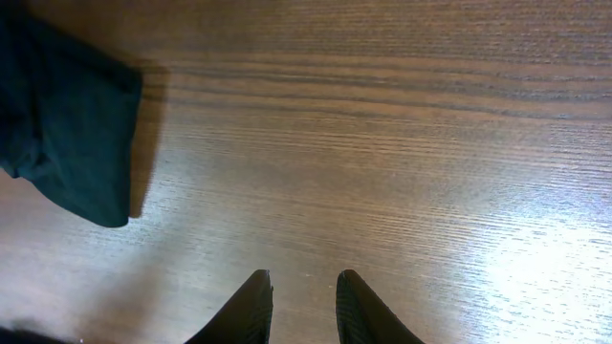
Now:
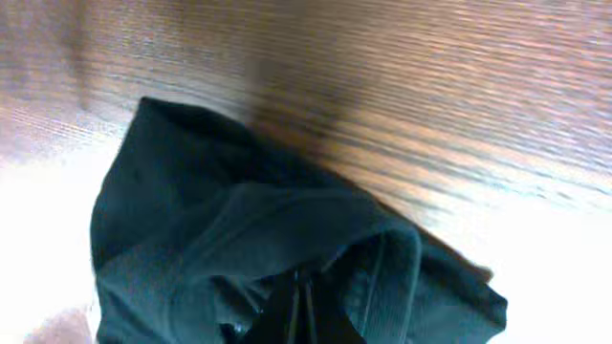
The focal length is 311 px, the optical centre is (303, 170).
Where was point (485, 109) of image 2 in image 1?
[388, 33]
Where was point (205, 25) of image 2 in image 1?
[182, 17]
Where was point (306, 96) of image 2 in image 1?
[265, 54]
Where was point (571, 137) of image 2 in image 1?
[449, 39]
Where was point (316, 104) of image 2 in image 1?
[273, 58]
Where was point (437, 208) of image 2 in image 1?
[374, 115]
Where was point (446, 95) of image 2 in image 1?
[360, 29]
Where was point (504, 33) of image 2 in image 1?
out of view
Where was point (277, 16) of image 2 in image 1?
out of view
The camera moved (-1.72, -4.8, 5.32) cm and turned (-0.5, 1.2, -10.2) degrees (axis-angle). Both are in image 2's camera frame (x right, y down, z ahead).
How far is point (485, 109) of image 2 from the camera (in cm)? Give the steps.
Same point in image 1: (388, 33)
Lens distortion: small
Corrected for the turn = (388, 33) rotated by (0.5, -1.2, 10.2) degrees = (404, 47)
Parallax in x = 404 - 485 = -81 px
Pixels from centre = 404 - 303 = 101 px
Depth = (focal length × move right - pixels from centre × move ahead) / parallax = (311 × (-1.72) - 101 × 5.32) / (-81) = (-534.92 - 537.32) / (-81) = -1072.24 / (-81) = 13.2 cm
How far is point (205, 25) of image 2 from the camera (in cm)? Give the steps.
Same point in image 1: (182, 17)
Lens distortion: small
Corrected for the turn = (182, 17) rotated by (0.5, -1.2, 10.2) degrees = (204, -7)
Parallax in y = -7 - 25 = -32 px
Pixels from centre = -7 - 170 = -177 px
Depth = (focal length × move down - pixels from centre × move ahead) / parallax = (311 × (-4.8) - (-177) × 5.32) / (-32) = (-1492.8 - (-941.64)) / (-32) = -551.16 / (-32) = 17.2 cm
